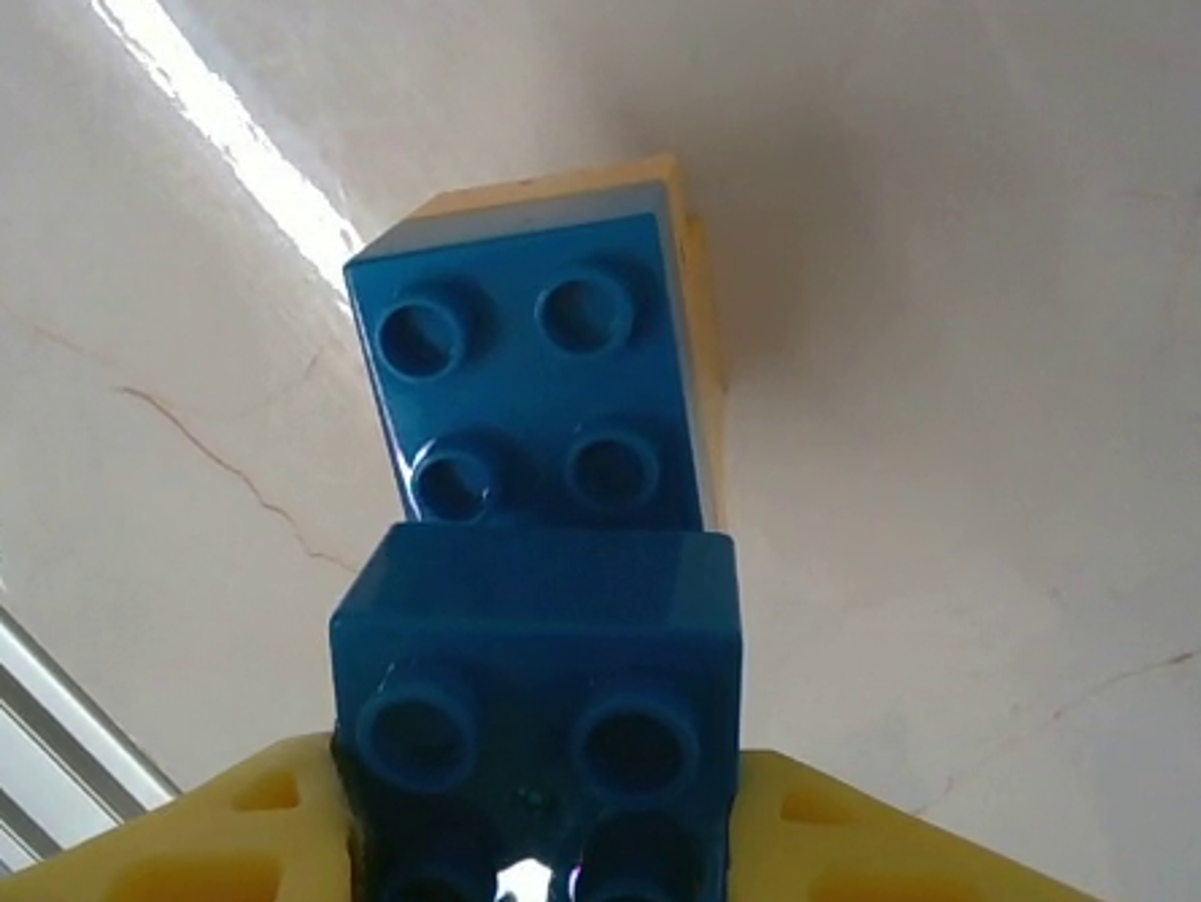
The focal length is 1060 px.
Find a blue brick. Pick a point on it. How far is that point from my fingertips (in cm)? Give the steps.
Where the fingertips would meet: at (544, 806), depth: about 9.4 cm
Blue brick: at (538, 681), depth: about 8.2 cm
Forward = object depth - fingertip depth = 8.2 - 9.4 = -1.2 cm
Right of the fingertips: about -0.1 cm
Down from the fingertips: about -1.4 cm
Distance = sqrt(forward^2 + right^2 + down^2) = sqrt((-1.2)^2 + (-0.1)^2 + (-1.4)^2) = 1.8 cm
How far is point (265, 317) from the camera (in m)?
0.19
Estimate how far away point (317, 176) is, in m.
0.18
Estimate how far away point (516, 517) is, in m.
0.10
